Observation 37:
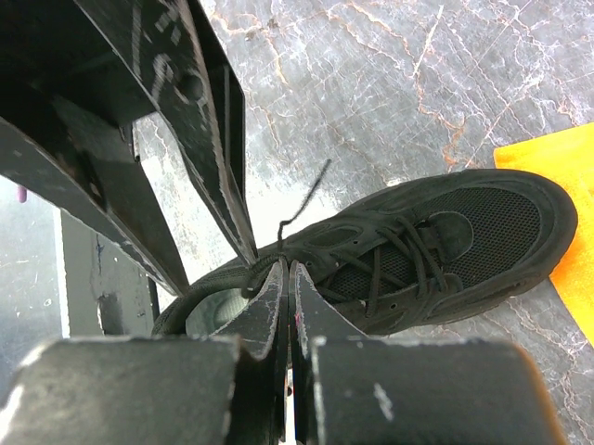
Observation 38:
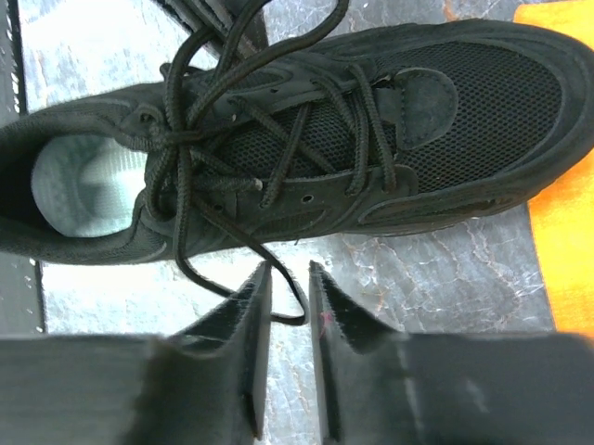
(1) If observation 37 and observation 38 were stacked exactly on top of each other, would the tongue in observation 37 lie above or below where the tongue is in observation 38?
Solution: below
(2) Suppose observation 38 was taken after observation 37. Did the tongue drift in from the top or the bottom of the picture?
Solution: the bottom
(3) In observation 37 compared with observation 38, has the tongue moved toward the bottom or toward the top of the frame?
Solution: toward the bottom
